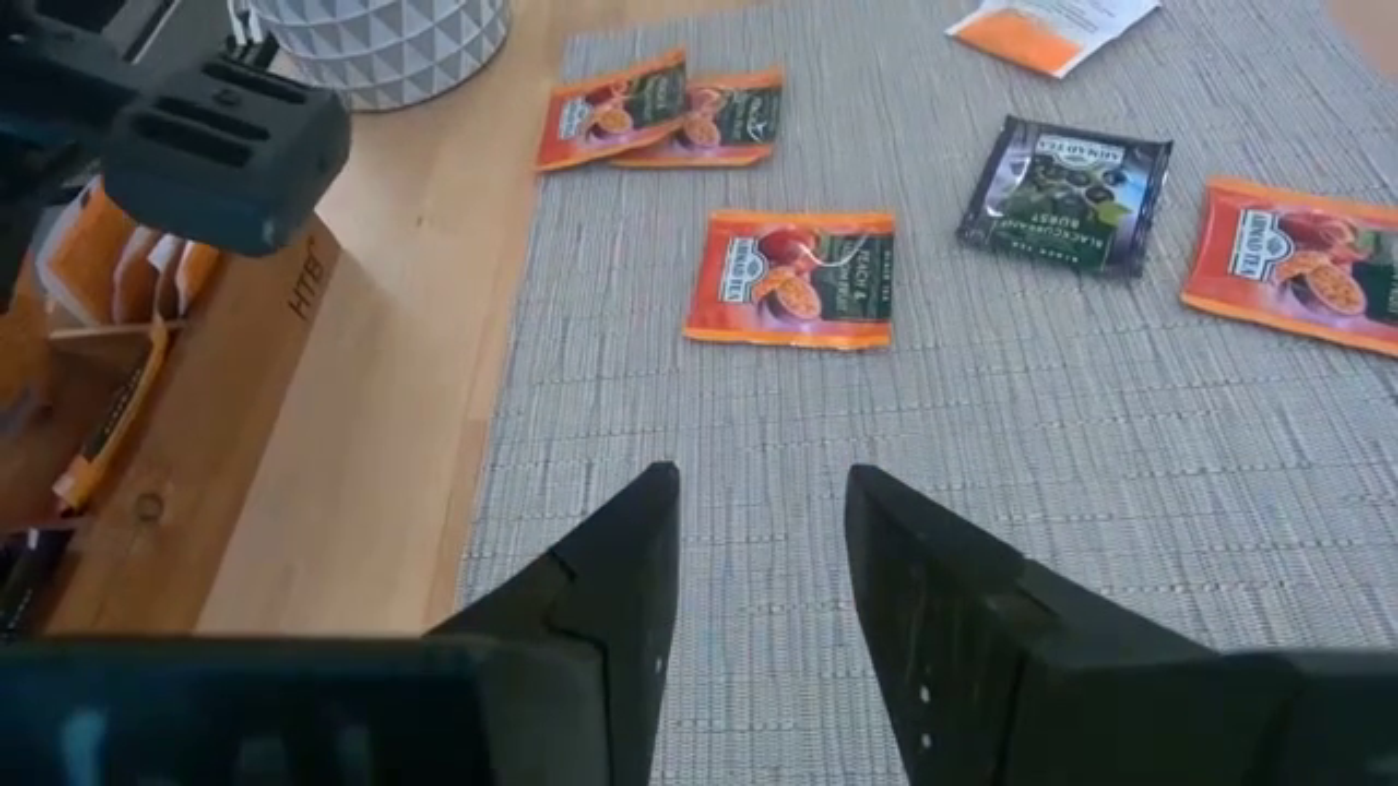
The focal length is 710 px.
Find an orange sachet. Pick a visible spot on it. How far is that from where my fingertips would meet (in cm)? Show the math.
Where the fingertips would meet: at (766, 513), depth ≈ 10.9 cm
Orange sachet: at (619, 110), depth ≈ 35.2 cm
Forward = object depth - fingertip depth = 35.2 - 10.9 = 24.3 cm
Right of the fingertips ≈ -4.9 cm
Down from the fingertips ≈ -15.9 cm
Total distance = sqrt(forward^2 + right^2 + down^2) = sqrt(24.3^2 + (-4.9)^2 + (-15.9)^2) = 29.5 cm
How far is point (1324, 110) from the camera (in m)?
0.283
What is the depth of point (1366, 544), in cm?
19.7
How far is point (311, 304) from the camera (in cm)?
30.7
